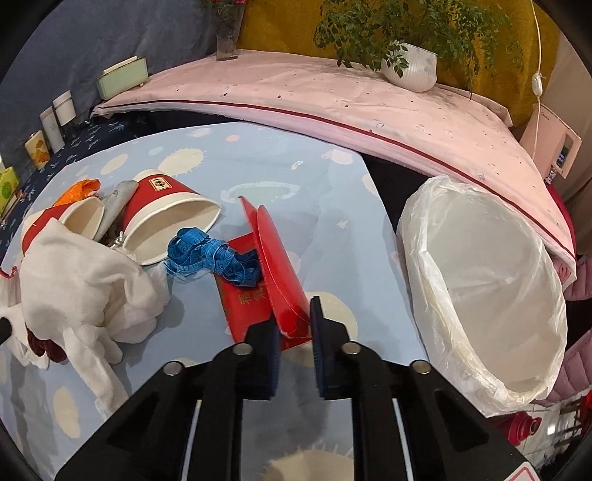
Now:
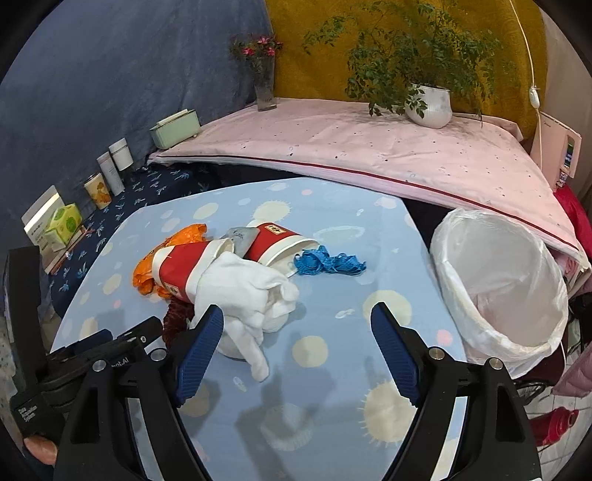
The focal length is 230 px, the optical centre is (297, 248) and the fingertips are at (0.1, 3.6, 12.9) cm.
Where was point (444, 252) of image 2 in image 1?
[423, 236]
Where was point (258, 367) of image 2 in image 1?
[108, 398]
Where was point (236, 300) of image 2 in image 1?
[56, 301]
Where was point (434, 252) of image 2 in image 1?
[405, 233]
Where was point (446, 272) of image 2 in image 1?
[424, 271]
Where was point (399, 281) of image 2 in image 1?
[340, 278]
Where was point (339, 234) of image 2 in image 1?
[259, 193]
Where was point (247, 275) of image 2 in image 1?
[75, 261]
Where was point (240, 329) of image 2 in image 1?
[75, 343]
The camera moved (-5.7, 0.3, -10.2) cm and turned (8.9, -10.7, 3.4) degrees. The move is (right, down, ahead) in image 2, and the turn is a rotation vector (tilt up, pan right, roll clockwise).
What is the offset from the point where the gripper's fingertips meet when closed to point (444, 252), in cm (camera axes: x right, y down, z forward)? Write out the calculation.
Same point in image 1: (423, 236)
Lens distortion: too large to triangulate
Depth by eye ≈ 23.1 cm
Right of the camera ≈ 17.3 cm
Down from the camera ≈ 0.5 cm
From the fingertips = (right, down, depth) - fingertips = (17.3, 0.5, 23.1) - (0.1, 3.6, 12.9) = (17.2, -3.1, 10.2) cm
Between the fingers? no
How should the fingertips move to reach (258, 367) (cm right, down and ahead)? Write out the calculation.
Same point in image 1: (108, 398)
Lens distortion: too large to triangulate
Depth by eye ≈ 18.4 cm
Right of the camera ≈ -3.5 cm
Down from the camera ≈ 10.6 cm
From the fingertips = (right, down, depth) - fingertips = (-3.5, 10.6, 18.4) - (0.1, 3.6, 12.9) = (-3.6, 7.0, 5.5) cm
Between the fingers? no
